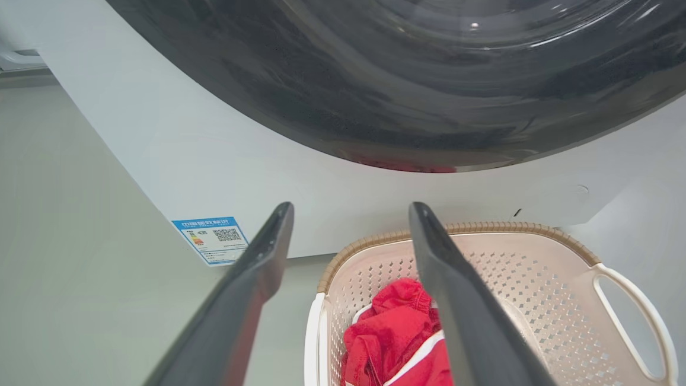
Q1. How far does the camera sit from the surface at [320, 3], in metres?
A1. about 0.167 m

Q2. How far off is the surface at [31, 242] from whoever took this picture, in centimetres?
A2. about 46.8 cm

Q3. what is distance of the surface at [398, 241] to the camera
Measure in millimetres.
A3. about 302 mm

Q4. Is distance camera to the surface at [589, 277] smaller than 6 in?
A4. nope

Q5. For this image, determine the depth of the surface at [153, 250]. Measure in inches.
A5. about 18.2 in

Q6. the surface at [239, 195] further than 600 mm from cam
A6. nope

